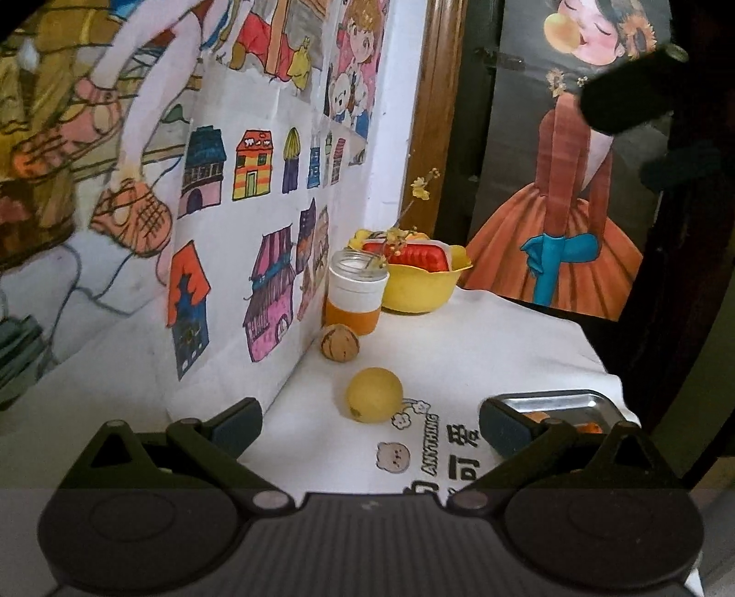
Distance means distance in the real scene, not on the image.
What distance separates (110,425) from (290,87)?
25.4 centimetres

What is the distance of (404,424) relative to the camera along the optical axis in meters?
0.347

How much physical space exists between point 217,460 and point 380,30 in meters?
0.599

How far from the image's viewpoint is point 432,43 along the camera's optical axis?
1.621 feet

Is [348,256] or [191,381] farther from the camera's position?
[348,256]

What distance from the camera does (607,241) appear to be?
81.1cm

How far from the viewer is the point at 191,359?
0.628 ft

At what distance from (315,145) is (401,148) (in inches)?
14.81

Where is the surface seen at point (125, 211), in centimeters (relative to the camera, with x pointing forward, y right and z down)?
(11.5, -10.7, -4.7)

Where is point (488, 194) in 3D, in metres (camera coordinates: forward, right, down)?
(0.818, 0.311, -0.328)

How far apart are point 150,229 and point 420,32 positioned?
66.7cm

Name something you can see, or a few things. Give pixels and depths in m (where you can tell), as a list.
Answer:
- brown ridged walnut (339, 342): 0.415 m
- white printed tablecloth (483, 349): 0.507 m
- orange-and-white glass jar (356, 292)
- dried yellow flower sprig (420, 191): 0.471 m
- shiny metal tray (558, 402): 0.385 m
- small round yellow fruit (375, 394): 0.320 m

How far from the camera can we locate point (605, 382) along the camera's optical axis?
0.441 meters

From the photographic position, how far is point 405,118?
1.922ft

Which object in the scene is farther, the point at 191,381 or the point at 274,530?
the point at 191,381

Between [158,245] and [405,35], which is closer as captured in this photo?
[158,245]

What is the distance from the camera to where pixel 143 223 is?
0.418ft

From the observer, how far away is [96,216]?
0.325 feet
